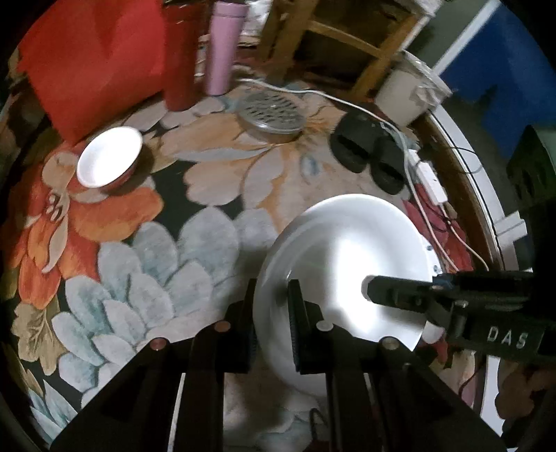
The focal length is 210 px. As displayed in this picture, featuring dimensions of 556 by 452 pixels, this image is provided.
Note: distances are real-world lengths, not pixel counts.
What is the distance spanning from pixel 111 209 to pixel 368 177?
478 millimetres

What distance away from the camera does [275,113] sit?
356 millimetres

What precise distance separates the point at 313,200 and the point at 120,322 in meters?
0.34

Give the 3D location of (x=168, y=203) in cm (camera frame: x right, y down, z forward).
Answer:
(-15.3, -4.0, 27.1)

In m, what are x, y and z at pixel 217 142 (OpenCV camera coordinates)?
(-0.103, -0.153, 0.335)

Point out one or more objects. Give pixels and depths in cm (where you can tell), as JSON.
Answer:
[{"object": "pink tumbler", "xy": [222, 49]}, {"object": "large white dish", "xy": [348, 264], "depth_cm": 14.3}, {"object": "flowered rug", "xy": [146, 264], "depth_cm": 23.3}, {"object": "white cable", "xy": [413, 189]}, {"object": "perforated metal lid", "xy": [273, 113], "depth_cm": 35.4}, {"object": "red box", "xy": [90, 66]}]

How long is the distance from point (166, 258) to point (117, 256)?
2.84 inches

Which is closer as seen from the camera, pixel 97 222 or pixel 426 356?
pixel 97 222

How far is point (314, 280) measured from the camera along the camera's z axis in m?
0.14

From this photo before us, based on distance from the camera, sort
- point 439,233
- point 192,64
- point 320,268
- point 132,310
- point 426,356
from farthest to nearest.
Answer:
point 439,233, point 426,356, point 192,64, point 132,310, point 320,268

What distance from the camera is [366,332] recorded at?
14.1 centimetres

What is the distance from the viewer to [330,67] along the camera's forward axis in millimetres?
608

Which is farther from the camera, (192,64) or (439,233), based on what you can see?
(439,233)

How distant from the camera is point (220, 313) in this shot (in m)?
0.24

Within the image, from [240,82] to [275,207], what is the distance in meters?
0.35

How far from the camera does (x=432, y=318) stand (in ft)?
0.24

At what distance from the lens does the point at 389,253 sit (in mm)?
133

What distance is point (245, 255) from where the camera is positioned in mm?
279
